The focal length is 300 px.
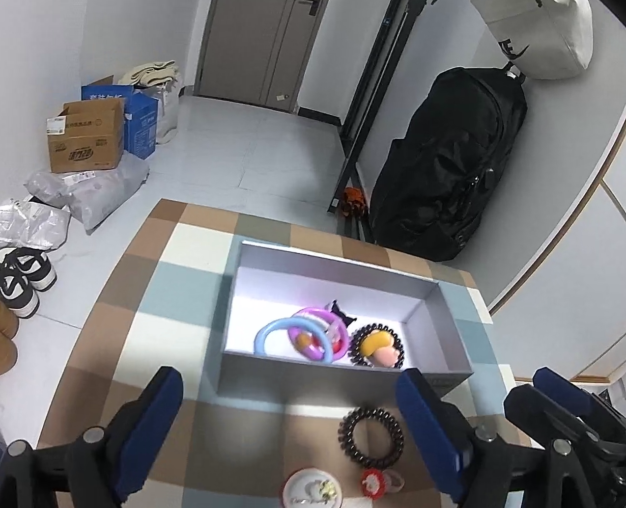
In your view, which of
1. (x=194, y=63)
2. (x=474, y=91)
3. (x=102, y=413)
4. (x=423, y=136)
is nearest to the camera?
(x=102, y=413)

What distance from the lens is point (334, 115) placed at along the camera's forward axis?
7.705 feet

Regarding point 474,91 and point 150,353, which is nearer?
point 150,353

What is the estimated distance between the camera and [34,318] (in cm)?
51.0

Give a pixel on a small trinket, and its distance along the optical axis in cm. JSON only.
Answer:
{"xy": [313, 497], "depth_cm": 14.7}

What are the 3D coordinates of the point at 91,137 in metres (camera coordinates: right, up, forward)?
(-0.702, 0.413, 0.743)

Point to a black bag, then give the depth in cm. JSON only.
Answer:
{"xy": [451, 166], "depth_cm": 47.5}

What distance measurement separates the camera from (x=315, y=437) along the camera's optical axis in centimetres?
18.4

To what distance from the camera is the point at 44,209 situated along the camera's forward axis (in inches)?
26.14

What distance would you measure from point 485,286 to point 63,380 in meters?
0.619

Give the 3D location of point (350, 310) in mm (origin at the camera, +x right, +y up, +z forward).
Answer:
(35, -52, 275)

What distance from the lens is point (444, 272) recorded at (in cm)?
39.8

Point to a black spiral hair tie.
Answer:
(372, 433)

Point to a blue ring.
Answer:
(276, 335)

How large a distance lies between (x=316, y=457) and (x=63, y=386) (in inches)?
7.40

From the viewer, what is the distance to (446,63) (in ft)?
2.549

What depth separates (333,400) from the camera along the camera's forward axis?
0.645 feet

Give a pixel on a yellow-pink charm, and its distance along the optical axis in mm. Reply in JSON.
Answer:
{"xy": [380, 345], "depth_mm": 236}

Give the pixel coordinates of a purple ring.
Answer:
(343, 340)

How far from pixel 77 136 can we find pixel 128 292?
0.891 m

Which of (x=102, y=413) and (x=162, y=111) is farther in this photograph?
(x=162, y=111)

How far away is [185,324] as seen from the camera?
21.9 cm

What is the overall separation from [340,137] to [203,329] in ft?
7.169
